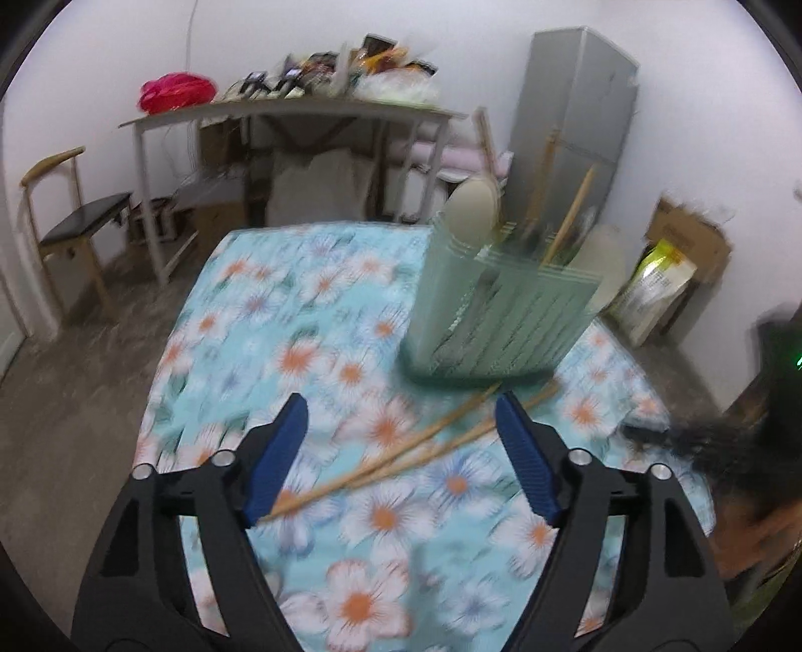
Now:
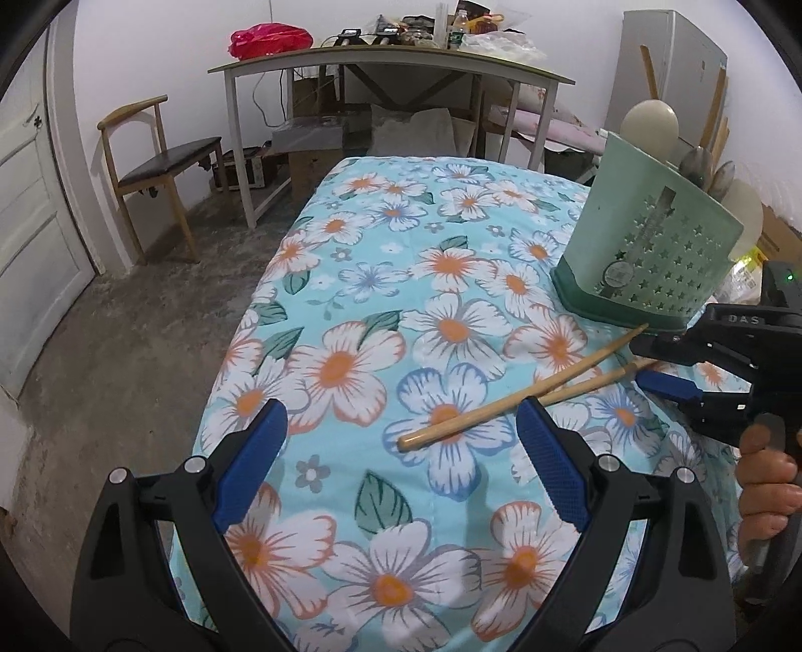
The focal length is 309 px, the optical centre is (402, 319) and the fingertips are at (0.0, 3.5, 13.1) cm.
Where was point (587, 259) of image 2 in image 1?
[420, 340]
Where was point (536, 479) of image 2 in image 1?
[363, 542]
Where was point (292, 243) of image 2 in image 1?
[174, 344]
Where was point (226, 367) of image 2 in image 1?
[138, 457]
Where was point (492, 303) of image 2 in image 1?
[324, 398]
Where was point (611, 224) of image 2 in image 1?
[433, 312]
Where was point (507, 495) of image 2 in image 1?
[338, 555]
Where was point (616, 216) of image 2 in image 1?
[436, 305]
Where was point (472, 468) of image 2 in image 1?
[308, 536]
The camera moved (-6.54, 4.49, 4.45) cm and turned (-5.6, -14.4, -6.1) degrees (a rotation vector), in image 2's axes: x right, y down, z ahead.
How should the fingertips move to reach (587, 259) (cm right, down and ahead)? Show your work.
Same point in image 1: (420, 340)
Lens distortion: too large to triangulate
Depth by eye ≈ 20.3 cm
Right of the camera ≈ 14.1 cm
Down from the camera ≈ -4.6 cm
Offset = (right, down, depth) − fingertips = (14.1, -4.6, 20.3) − (0.0, 3.5, 13.1) = (14.1, -8.1, 7.2) cm
Between the fingers? no
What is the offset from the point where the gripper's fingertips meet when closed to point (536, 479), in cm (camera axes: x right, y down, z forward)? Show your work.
Same point in image 1: (363, 542)
Lens distortion: too large to triangulate
Depth by eye ≈ 13.0 cm
Right of the camera ≈ 6.7 cm
Down from the camera ≈ 8.1 cm
Offset = (right, down, depth) − fingertips = (6.7, 8.1, 13.0) − (0.0, 3.5, 13.1) = (6.7, 4.6, -0.1) cm
Between the fingers? no
